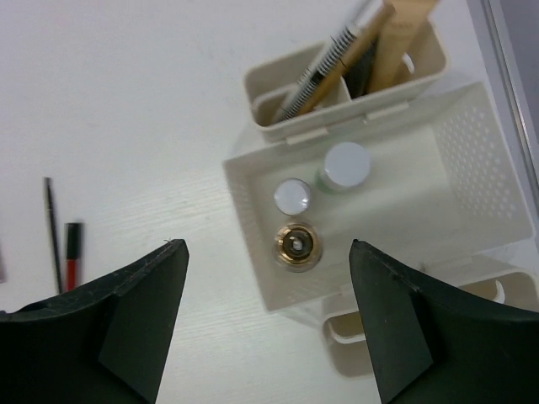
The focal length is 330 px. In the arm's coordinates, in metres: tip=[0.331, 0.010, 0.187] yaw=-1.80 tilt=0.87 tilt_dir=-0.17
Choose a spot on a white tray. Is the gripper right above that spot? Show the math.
White tray: at (480, 168)
Spot straight below the gripper: (277, 231)
Gap right in the image ≈ 0.163 m
Gap up in the image ≈ 0.048 m
Image right, in the arm's axes = (cos(yaw), sin(yaw)) = (cos(-1.80), sin(-1.80)) = (-0.227, -0.974)
Image up, in the arm's axes = (-sin(yaw), cos(yaw)) = (0.974, -0.227)
Move = gap right × image right + gap up × image up = 0.163 × (-0.227, -0.974) + 0.048 × (0.974, -0.227) = (0.010, -0.170) m
Target = tip + move = (0.331, 0.010) + (0.010, -0.170) = (0.341, -0.160) m
Length of the move = √(0.010² + (-0.170)²) = 0.170 m
Lined up (within 0.02 m)? 0.170 ≥ 0.02, so no
